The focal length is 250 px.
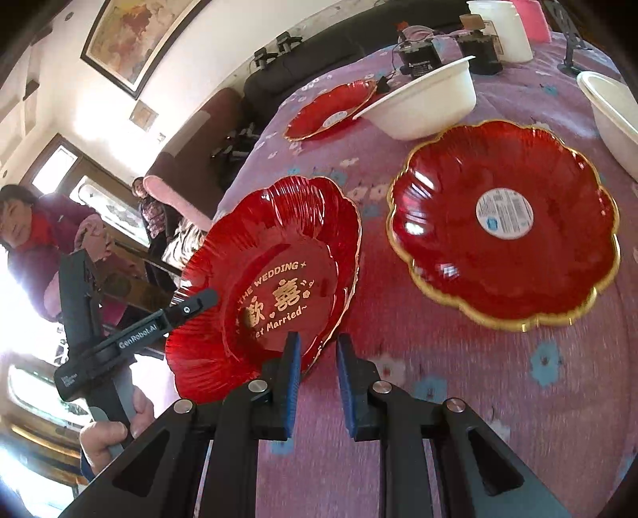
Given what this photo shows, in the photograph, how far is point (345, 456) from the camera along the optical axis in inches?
4.69

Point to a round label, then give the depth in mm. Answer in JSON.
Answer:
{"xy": [502, 222], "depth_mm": 124}

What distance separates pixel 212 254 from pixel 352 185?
0.16m

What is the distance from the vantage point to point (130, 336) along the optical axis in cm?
13.4

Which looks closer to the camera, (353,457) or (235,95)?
(353,457)

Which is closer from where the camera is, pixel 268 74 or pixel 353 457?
pixel 353 457

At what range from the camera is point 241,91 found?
1.40 m

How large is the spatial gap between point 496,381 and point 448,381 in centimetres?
2.8

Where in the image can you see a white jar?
[502, 28]

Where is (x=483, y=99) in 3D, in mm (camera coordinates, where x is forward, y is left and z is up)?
(169, -188, 195)

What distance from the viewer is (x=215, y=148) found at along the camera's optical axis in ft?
3.99

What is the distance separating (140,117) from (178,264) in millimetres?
1566

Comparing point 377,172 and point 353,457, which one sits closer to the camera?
point 353,457

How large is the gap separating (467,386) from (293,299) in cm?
14.1

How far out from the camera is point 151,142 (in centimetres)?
185.5

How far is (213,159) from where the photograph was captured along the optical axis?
3.926 feet

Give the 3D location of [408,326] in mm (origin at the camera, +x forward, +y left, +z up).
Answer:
(138, -57, -31)

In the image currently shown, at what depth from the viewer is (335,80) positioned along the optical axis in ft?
1.40

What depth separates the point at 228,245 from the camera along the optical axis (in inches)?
9.51
